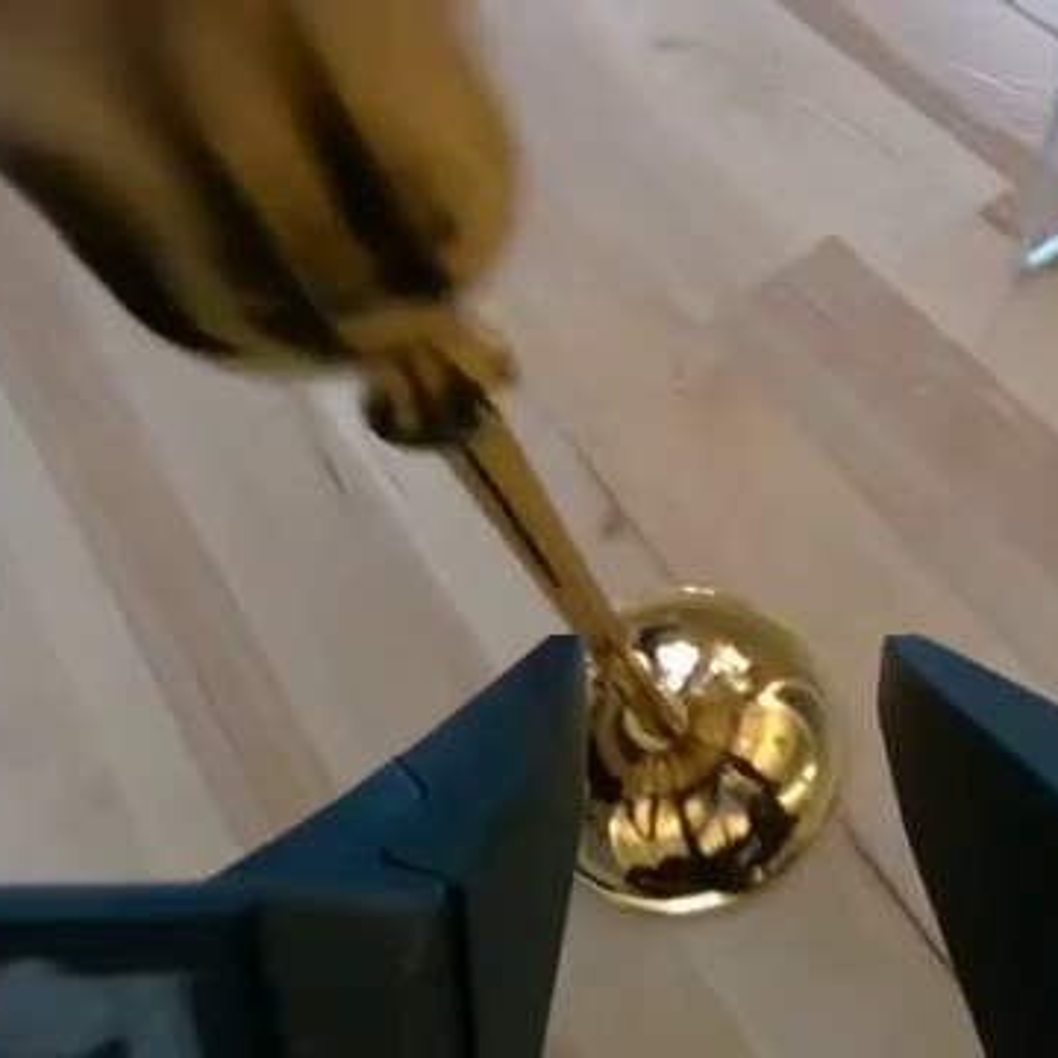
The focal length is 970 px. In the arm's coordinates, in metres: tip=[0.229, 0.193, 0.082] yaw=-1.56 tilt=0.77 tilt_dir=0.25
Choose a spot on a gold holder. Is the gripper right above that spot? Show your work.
Gold holder: at (715, 765)
Spot straight below the gripper: (820, 791)
Error right in the picture ≈ -0.021 m
Error up in the picture ≈ 0.005 m
Picture right, in the arm's axes = (cos(yaw), sin(yaw)) = (cos(-1.56), sin(-1.56)) = (0.011, -1.000)
Picture up, in the arm's axes = (-sin(yaw), cos(yaw)) = (1.000, 0.011)
Move = error right × picture right + error up × picture up = -0.021 × (0.011, -1.000) + 0.005 × (1.000, 0.011) = (0.005, 0.021) m
Target = tip + move = (0.229, 0.193) + (0.005, 0.021) = (0.234, 0.214) m
Distance to move = √(0.005² + 0.021²) = 0.022 m
Lined up (within 0.02 m)? 0.022 ≥ 0.02, so no
